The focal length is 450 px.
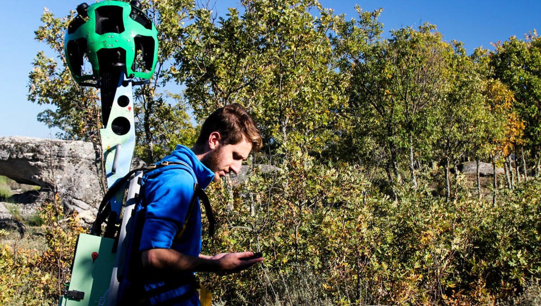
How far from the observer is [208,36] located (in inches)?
373

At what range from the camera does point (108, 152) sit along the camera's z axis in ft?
8.70

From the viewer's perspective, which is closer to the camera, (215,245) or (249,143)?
(249,143)

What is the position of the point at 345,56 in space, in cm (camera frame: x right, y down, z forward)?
(402, -519, 2406)

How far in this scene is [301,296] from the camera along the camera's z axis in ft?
15.4

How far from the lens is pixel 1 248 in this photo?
552 centimetres

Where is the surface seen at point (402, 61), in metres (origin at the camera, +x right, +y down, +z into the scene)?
(6.44, -4.46, 21.78)

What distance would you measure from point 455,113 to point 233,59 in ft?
52.6

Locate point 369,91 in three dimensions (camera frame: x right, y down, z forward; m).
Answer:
(5.17, -3.18, 23.19)

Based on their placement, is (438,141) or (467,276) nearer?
(467,276)

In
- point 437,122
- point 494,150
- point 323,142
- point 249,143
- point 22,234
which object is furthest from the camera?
point 494,150

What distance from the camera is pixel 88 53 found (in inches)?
108

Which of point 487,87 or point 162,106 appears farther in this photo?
point 487,87

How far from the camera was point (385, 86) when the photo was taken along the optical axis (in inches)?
885

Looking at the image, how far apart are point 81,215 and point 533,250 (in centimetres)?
1225

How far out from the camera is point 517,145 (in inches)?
1222

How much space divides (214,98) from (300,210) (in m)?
5.10

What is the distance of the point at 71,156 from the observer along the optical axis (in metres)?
15.1

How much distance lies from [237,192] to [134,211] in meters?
4.53

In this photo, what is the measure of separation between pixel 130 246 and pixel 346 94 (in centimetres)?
2106

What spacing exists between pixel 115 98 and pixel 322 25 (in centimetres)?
1300

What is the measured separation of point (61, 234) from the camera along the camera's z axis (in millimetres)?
6047

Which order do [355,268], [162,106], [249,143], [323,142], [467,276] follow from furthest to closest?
[323,142] → [162,106] → [467,276] → [355,268] → [249,143]
